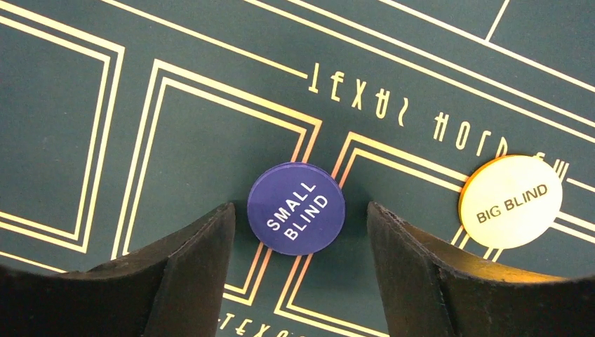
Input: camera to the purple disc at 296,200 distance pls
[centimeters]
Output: approx. 14.6 cm
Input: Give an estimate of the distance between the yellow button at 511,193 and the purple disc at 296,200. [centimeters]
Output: approx. 10.3 cm
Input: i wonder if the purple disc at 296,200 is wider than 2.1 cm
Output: yes
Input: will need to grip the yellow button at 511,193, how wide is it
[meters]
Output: approx. 0.049 m
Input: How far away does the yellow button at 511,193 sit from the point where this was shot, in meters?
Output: approx. 0.144 m
